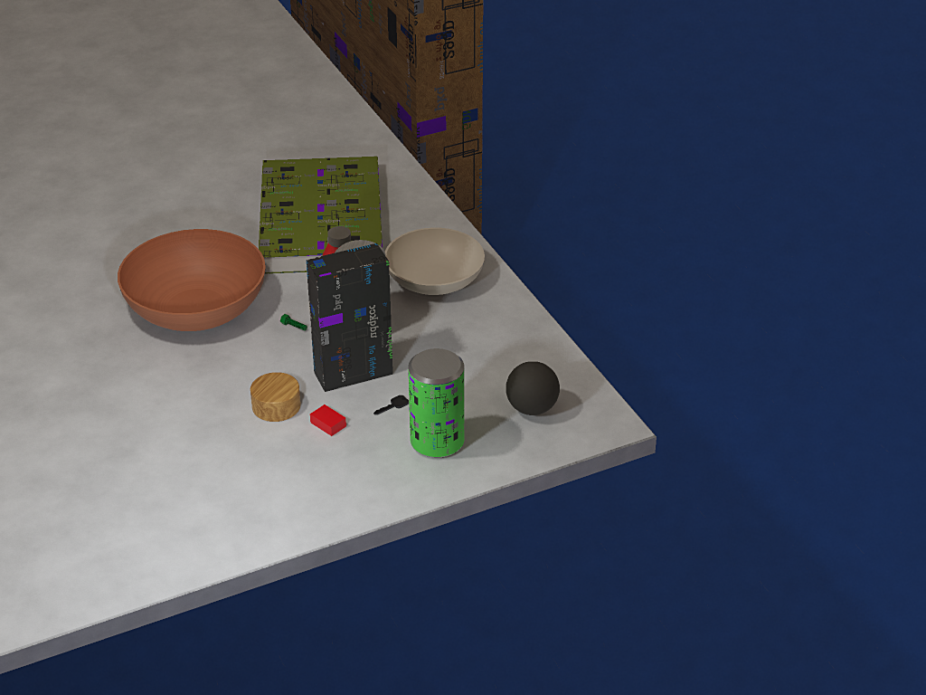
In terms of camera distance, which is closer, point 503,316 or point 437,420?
point 437,420

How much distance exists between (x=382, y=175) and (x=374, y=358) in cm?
48.3

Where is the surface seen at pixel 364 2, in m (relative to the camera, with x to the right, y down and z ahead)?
(-0.206, -0.724, 3.560)

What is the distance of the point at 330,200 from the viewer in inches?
95.88

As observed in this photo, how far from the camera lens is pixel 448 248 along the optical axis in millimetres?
2363

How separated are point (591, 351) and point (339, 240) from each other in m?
1.592

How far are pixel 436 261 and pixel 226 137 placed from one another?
0.473 metres

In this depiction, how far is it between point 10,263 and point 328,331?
0.549m

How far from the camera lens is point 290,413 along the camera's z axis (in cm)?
209.7

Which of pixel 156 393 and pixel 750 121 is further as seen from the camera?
pixel 750 121

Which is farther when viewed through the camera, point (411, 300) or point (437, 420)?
point (411, 300)

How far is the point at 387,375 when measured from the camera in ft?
7.105

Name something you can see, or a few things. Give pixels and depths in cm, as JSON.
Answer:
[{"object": "ball", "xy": [533, 388], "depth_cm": 206.1}, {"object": "cylinder", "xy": [275, 396], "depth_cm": 208.6}]

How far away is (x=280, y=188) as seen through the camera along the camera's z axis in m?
2.460

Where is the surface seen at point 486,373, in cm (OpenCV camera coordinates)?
(3.0, 3.3, 217.1)

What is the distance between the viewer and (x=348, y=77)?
3787 millimetres

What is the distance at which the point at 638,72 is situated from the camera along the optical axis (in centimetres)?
470.3

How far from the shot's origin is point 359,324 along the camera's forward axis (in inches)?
82.62
